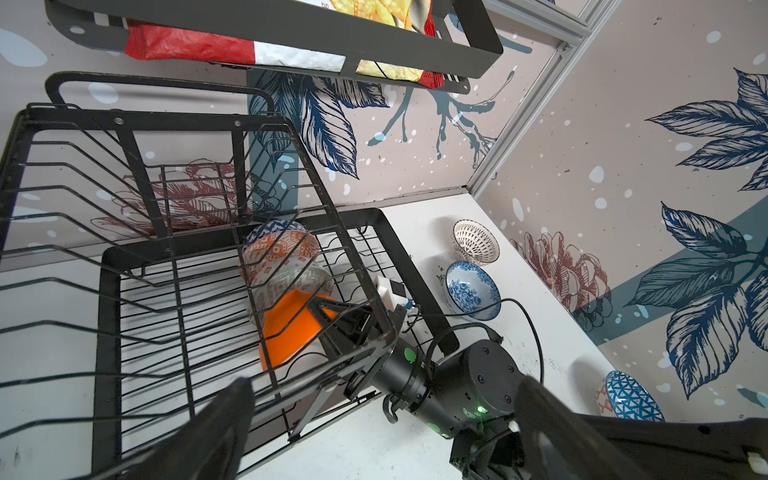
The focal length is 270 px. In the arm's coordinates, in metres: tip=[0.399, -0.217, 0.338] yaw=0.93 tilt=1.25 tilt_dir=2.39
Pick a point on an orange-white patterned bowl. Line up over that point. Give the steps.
Orange-white patterned bowl: at (277, 249)
Spot straight below the gripper: (292, 478)
Error right in the picture ≈ -0.076 m
Error up in the picture ≈ 0.213 m
Picture right, in the arm's axes = (cos(yaw), sin(yaw)) = (cos(0.93), sin(0.93)) = (0.598, 0.802)
Picture up, in the arm's axes = (-sin(yaw), cos(yaw)) = (-0.802, 0.598)
Move = error right × picture right + error up × picture up = -0.076 × (0.598, 0.802) + 0.213 × (-0.802, 0.598) = (-0.216, 0.066) m
New position = tip + move = (0.399, -0.217) + (-0.216, 0.066) = (0.183, -0.151) m
Length of the move = √((-0.216)² + 0.066²) = 0.226 m
Lined up to begin with (within 0.02 m)? 0.226 ≥ 0.02, so no
